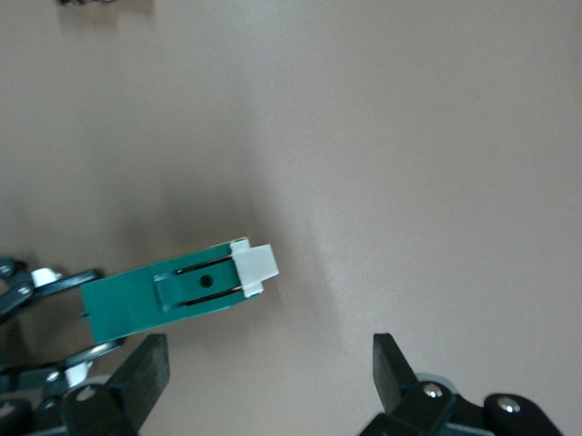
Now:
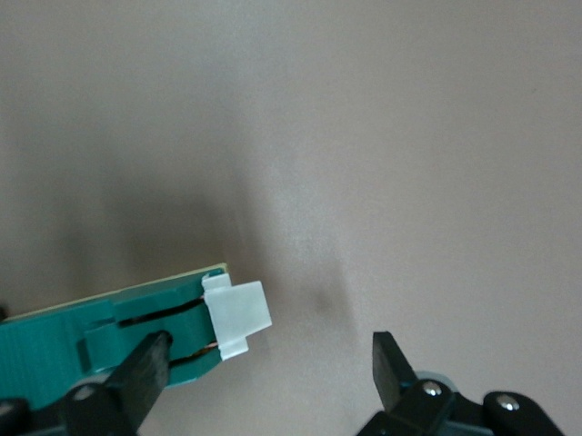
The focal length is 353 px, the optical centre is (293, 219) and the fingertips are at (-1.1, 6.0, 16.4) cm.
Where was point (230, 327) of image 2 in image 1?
[250, 275]
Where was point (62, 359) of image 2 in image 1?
[143, 297]
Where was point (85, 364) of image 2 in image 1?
[158, 300]
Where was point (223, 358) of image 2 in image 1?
[246, 296]
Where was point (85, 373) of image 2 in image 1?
[157, 307]
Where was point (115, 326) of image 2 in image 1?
[174, 275]
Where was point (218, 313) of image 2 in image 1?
[242, 265]
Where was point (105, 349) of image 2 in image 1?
[168, 291]
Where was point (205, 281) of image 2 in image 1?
[232, 244]
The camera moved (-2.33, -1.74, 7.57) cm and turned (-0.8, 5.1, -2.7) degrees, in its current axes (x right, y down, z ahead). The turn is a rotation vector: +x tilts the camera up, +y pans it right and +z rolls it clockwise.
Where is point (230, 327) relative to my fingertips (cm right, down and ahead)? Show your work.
In image 1: (250, 275)
Lens distortion: small
With the camera's turn undone = (250, 275) rotated by (0.8, -5.1, 2.7) degrees = (215, 268)
Shift in y = 268 − 327 = -59 px
Pixels from centre = 268 − 219 = 49 px
Depth = (focal length × move down − pixels from centre × move ahead) / shift = (353 × (-1.74) − 49 × 7.57) / (-59) = (-614.22 − 370.93) / (-59) = -985.15 / (-59) = 16.7 cm
Right of the camera = (x − centre x) × depth / focal length = (230 − 293) × 16.7 / 353 = -3.0 cm
Down from the camera = (y − centre y) × depth / focal length = (327 − 219) × 16.7 / 353 = 5.1 cm
From the fingertips = (right, down, depth) − fingertips = (-3.0, 5.1, 16.7) − (-1.1, 6.0, 16.4) = (-1.9, -0.9, 0.3) cm
Between the fingers? yes
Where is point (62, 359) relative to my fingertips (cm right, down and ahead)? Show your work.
In image 1: (143, 297)
Lens distortion: small
With the camera's turn undone = (143, 297) rotated by (0.8, -5.1, 2.7) degrees = (101, 287)
Shift in y = 287 − 359 = -72 px
Pixels from centre = 287 − 219 = 68 px
Depth = (focal length × move down − pixels from centre × move ahead) / shift = (353 × (-1.74) − 68 × 7.57) / (-72) = (-614.22 − 514.76) / (-72) = -1128.98 / (-72) = 15.7 cm
Right of the camera = (x − centre x) × depth / focal length = (62 − 293) × 15.7 / 353 = -10.3 cm
Down from the camera = (y − centre y) × depth / focal length = (359 − 219) × 15.7 / 353 = 6.2 cm
From the fingertips = (right, down, depth) − fingertips = (-10.3, 6.2, 15.7) − (-1.1, 6.0, 16.4) = (-9.2, 0.2, -0.7) cm
Between the fingers? no
